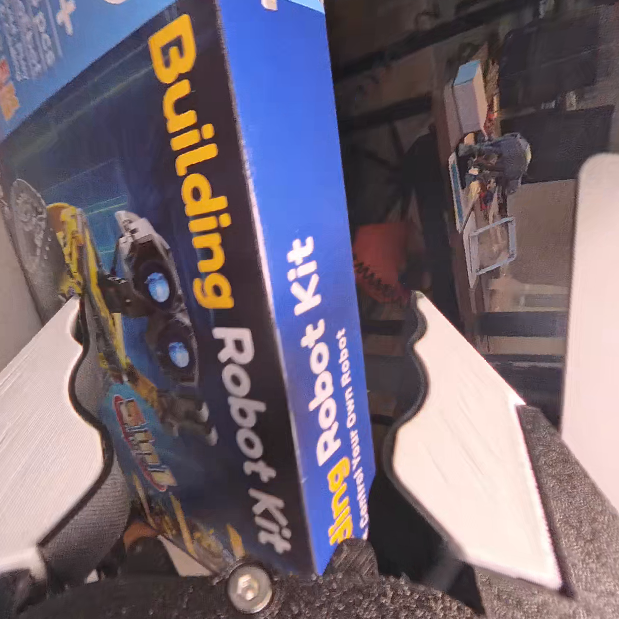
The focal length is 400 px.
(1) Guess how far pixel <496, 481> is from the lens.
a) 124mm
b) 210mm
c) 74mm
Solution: c
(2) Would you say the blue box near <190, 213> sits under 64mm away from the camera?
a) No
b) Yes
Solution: a
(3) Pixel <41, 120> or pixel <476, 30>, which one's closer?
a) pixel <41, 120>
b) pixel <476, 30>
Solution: a
